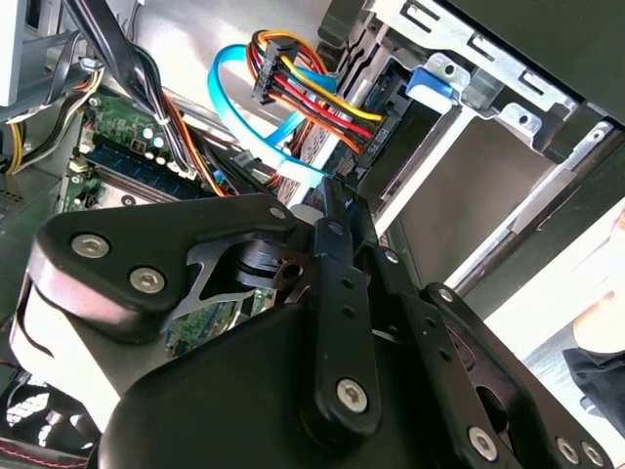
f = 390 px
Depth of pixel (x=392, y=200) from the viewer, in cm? 17.0 centimeters.
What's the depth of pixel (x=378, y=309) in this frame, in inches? Somewhere near 4.2 inches.
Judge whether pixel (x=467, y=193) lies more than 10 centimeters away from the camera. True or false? true
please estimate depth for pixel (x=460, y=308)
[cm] It's 11.2 centimeters away.
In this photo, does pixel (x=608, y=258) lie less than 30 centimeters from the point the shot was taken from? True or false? false
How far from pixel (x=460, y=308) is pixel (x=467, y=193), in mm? About 133 millimeters apart.
